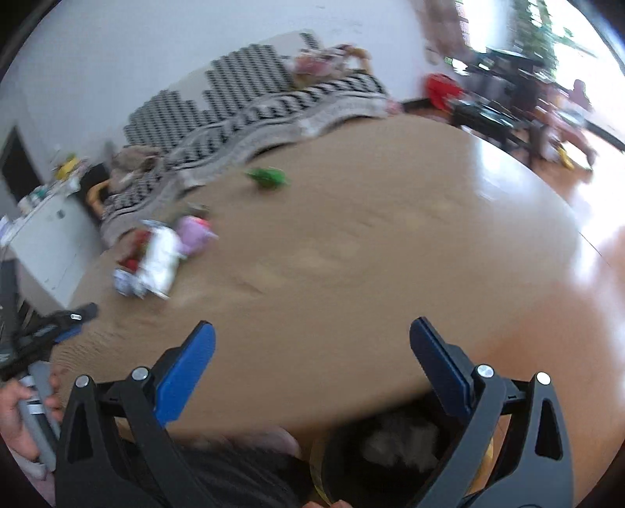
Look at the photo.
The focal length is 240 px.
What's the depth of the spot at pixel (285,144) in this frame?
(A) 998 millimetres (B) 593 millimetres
(A)
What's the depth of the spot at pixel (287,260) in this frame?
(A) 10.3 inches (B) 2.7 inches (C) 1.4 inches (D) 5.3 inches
(A)
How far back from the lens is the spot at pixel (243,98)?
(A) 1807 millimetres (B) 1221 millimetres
(B)
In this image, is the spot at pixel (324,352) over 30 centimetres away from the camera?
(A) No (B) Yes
(A)
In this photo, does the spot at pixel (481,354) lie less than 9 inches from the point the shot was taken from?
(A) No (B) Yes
(B)
